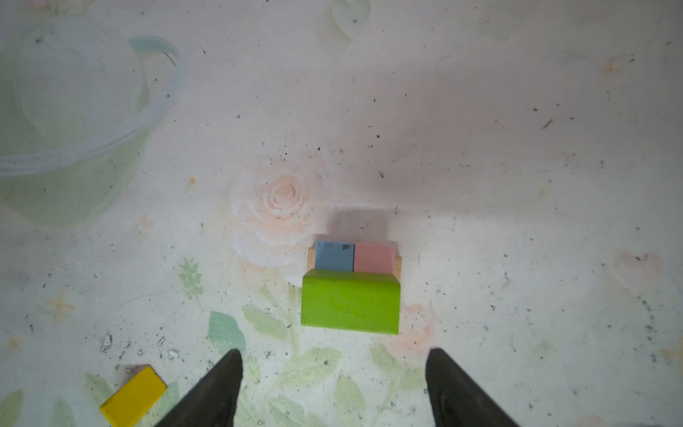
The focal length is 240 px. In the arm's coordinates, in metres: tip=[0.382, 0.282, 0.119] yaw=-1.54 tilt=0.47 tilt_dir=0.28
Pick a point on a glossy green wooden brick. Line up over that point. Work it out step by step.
Glossy green wooden brick: pixel (350, 301)
Spot straight below the gripper: (343, 311)
Offset right in the image: about 0.004 m
Offset up in the image: about 0.006 m
Image right, in the arm's axes = (cos(yaw), sin(yaw)) = (cos(-1.54), sin(-1.54)) = (0.031, -1.000)
Image up, in the arm's axes = (-sin(yaw), cos(yaw)) = (1.000, 0.031)
Move = offset right * image right + offset up * image up = 0.004 * (0.031, -1.000) + 0.006 * (1.000, 0.031) = (0.006, -0.004) m
New position = tip + move = (0.382, 0.282) + (0.006, -0.004) = (0.388, 0.278) m
Length of the move = sqrt(0.006^2 + (-0.004)^2) = 0.007 m
Lined up before moving (within 0.02 m)? 0.007 < 0.02, so yes
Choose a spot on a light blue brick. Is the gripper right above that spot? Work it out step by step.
Light blue brick: pixel (334, 256)
Spot straight below the gripper: (343, 311)
Offset right in the image: about -0.009 m
Offset up in the image: about 0.028 m
Image right, in the arm's axes = (cos(yaw), sin(yaw)) = (cos(-1.54), sin(-1.54)) = (0.031, -1.000)
Image up, in the arm's axes = (-sin(yaw), cos(yaw)) = (1.000, 0.031)
Move = offset right * image right + offset up * image up = -0.009 * (0.031, -1.000) + 0.028 * (1.000, 0.031) = (0.028, 0.010) m
New position = tip + move = (0.382, 0.282) + (0.028, 0.010) = (0.410, 0.292) m
Length of the move = sqrt(0.028^2 + 0.010^2) = 0.030 m
Lined up (within 0.02 m)? 0.030 >= 0.02, so no
